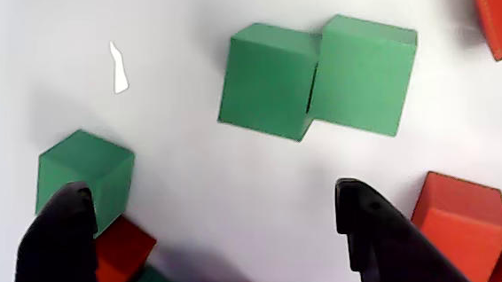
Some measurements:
For the cube at (366, 58), the width is 0.8 inches.
